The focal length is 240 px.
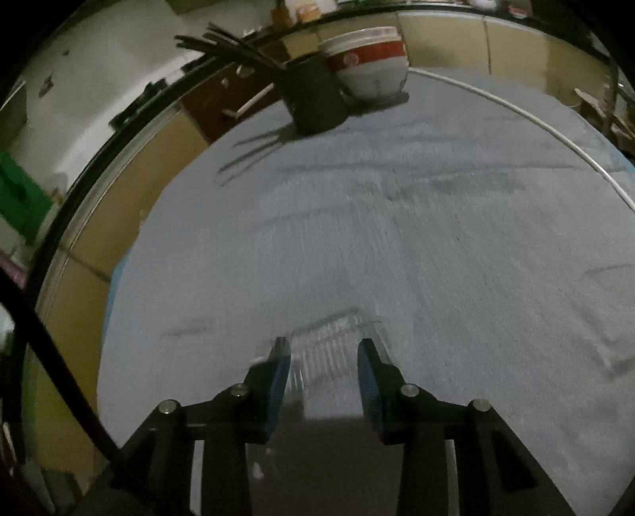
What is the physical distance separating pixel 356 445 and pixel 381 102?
369mm

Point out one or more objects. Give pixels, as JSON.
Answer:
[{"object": "clear plastic tray", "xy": [328, 349]}]

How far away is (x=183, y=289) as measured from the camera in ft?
0.723

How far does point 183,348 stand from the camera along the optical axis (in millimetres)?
186

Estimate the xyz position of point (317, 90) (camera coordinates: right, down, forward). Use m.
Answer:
(-0.005, -0.225, 0.226)

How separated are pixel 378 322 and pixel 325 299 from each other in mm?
39

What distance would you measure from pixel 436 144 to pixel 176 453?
0.287m

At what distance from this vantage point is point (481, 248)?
0.139 m

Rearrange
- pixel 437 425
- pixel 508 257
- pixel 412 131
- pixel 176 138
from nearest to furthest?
pixel 437 425, pixel 508 257, pixel 412 131, pixel 176 138

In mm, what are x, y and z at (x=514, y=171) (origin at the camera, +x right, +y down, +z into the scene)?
(176, -99, 153)

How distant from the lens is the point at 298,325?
160mm

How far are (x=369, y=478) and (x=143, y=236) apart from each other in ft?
1.424

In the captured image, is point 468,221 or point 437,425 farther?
point 468,221

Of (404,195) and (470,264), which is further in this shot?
(404,195)

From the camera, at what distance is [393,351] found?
132 millimetres

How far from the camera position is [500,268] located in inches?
5.04

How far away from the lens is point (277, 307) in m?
0.172

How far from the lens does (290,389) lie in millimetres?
141
